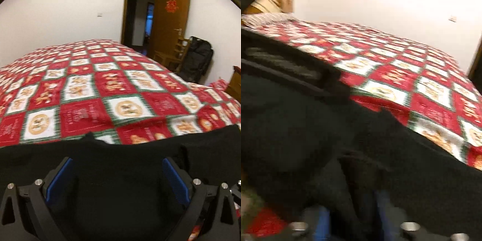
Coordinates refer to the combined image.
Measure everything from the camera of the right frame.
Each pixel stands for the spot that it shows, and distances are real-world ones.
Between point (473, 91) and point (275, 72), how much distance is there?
0.609 metres

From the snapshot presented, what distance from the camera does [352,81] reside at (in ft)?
1.053

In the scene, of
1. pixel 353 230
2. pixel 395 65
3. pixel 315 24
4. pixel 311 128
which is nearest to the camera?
pixel 353 230

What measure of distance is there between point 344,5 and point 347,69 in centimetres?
218.2

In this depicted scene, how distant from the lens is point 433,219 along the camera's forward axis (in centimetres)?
11.2

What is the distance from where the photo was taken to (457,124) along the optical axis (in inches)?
10.46

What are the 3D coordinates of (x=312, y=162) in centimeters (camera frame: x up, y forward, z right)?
(-3.6, 13.9, -4.2)

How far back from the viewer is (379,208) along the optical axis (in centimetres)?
8.4

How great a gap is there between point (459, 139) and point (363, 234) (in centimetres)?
18.8

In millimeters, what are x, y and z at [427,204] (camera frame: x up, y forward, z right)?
(-67, 121, 56)

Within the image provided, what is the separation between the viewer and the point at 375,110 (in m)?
0.242

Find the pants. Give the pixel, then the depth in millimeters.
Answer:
(447, 180), 140 millimeters

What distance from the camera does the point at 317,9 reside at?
2.029 metres

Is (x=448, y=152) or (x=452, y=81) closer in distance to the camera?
(x=448, y=152)

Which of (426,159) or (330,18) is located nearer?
(426,159)

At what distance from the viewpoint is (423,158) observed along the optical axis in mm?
151

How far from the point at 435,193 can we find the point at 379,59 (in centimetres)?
43.9

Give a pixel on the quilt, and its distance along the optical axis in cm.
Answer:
[405, 80], 37.2 cm

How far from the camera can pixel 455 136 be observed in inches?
8.36
